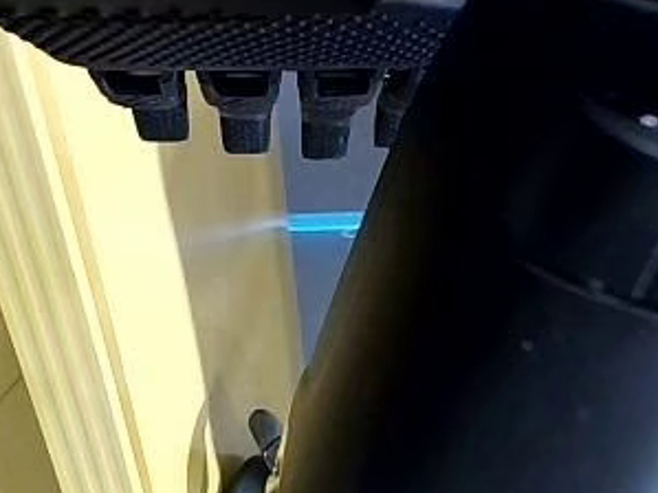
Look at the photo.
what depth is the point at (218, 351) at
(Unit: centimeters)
The depth is 53.8 cm.

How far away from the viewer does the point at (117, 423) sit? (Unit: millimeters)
I'd estimate 381 mm.

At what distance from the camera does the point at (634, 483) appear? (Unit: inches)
Its depth is about 2.9 in.

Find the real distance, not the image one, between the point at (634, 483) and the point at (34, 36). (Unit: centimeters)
About 8.4 cm, straight-line.

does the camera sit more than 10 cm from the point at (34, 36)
no

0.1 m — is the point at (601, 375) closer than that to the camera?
yes

